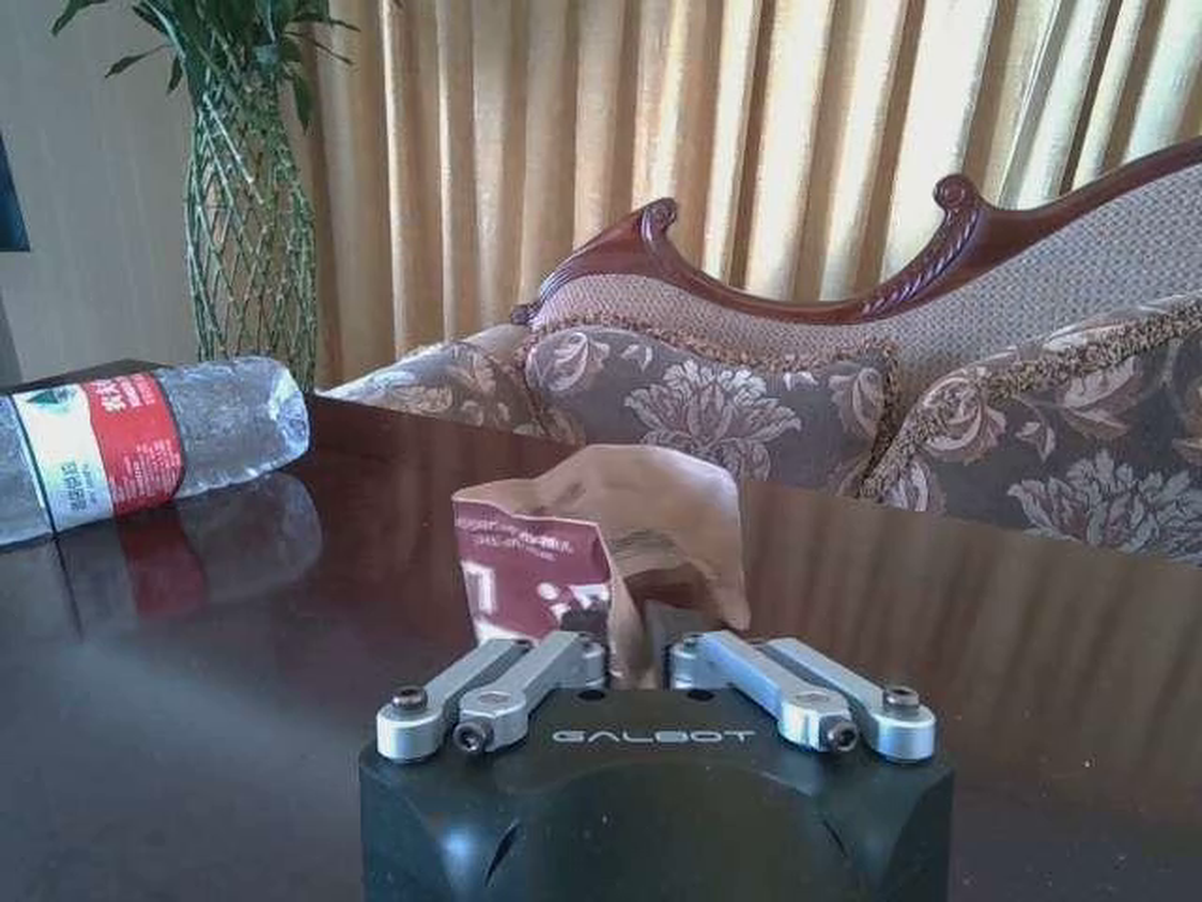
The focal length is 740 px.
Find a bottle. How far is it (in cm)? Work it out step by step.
Pixel: (98, 450)
Endpoints: (134, 375), (158, 503)
Size in the image = √((158 - 134)² + (503 - 375)²) = 130 px
True size ≈ 6.1 cm
Depth = focal length × true size / size in the image = 740 × 6.1 / 130 = 34.7 cm
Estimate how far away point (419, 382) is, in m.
1.305
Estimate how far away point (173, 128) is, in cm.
243.8
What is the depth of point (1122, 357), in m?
1.110
